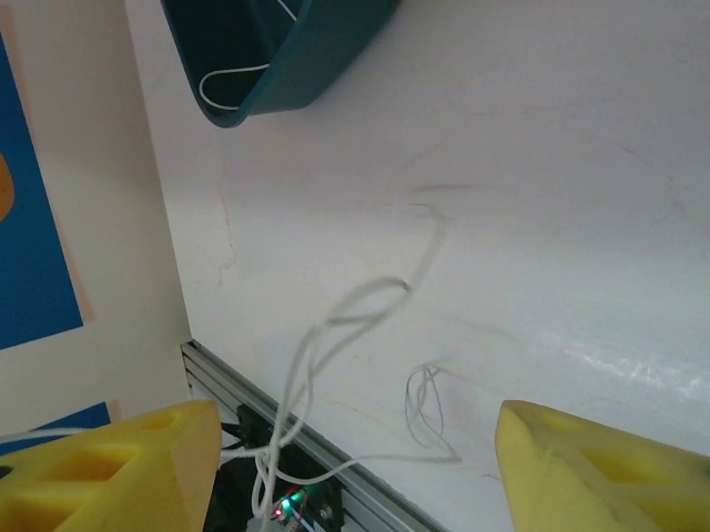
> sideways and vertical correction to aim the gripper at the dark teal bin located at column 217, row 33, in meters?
Left by 0.098 m; up by 0.081 m.
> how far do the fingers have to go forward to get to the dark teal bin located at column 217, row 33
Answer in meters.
0.272 m.
